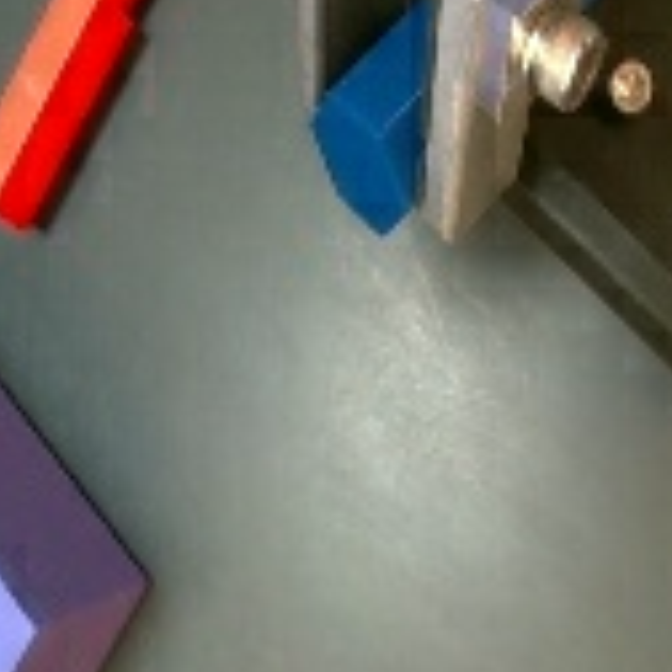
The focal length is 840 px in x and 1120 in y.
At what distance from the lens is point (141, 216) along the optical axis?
0.24 metres

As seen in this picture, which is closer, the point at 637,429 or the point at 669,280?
the point at 669,280

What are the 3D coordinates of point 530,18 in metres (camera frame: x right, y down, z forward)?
(0.026, -0.032, 0.110)

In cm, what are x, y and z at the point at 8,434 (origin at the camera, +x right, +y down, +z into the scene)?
(-8.9, 2.0, 22.8)

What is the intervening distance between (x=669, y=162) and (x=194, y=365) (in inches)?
5.07

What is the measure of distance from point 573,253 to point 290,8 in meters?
0.10

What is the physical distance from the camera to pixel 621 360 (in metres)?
0.20

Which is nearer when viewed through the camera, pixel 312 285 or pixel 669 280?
pixel 669 280

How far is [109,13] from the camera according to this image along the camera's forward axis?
0.23 metres

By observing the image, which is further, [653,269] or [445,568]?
[445,568]

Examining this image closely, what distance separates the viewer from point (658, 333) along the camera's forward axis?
16.7cm

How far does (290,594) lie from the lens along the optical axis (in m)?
0.22

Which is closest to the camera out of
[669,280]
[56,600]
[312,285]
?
[669,280]

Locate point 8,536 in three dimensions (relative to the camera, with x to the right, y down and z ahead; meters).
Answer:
(-0.076, 0.035, 0.197)

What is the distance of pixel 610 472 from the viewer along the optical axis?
0.20 meters

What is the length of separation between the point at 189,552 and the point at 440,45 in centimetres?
14.4

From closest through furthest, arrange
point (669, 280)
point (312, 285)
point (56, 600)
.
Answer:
1. point (669, 280)
2. point (56, 600)
3. point (312, 285)

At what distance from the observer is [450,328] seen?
0.698 ft

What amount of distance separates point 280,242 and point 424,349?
4.5 centimetres

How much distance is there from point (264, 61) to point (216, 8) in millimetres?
20

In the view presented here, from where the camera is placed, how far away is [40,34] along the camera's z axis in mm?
227

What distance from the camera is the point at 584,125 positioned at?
7.83 inches

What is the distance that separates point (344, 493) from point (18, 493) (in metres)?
0.08
